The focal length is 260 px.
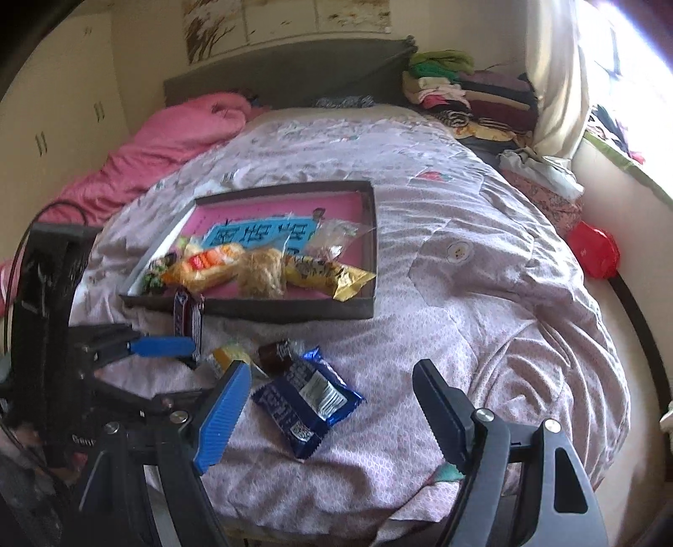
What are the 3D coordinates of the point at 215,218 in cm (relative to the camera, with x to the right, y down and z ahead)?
(-18.6, -12.0, 36.8)

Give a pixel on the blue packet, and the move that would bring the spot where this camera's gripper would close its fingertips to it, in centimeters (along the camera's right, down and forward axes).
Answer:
[311, 400], offset (-1.5, 3.4, 3.2)

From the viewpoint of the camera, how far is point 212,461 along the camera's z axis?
62 mm

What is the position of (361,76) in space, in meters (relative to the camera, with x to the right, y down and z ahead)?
(0.209, -1.617, 1.401)

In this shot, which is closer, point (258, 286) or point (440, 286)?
point (258, 286)

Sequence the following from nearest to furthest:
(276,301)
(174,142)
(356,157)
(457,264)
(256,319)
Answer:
(276,301), (256,319), (457,264), (356,157), (174,142)

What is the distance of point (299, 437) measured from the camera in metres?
0.15

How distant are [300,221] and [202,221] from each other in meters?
0.17

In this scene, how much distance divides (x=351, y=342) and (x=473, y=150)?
1567mm

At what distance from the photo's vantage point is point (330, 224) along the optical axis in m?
0.25

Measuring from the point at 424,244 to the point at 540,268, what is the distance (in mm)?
146

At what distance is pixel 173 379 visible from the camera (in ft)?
0.65

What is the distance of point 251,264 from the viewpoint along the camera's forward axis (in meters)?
0.22

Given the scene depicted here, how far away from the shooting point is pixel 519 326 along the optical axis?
0.20 metres

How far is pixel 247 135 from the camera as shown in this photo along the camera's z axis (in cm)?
80.3

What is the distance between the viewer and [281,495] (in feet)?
0.45

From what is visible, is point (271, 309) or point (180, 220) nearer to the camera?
point (271, 309)

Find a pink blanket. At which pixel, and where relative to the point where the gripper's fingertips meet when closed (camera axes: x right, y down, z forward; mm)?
(168, 139), offset (-531, -535, 465)

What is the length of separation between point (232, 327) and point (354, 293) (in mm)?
120

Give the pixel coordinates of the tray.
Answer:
(370, 236)
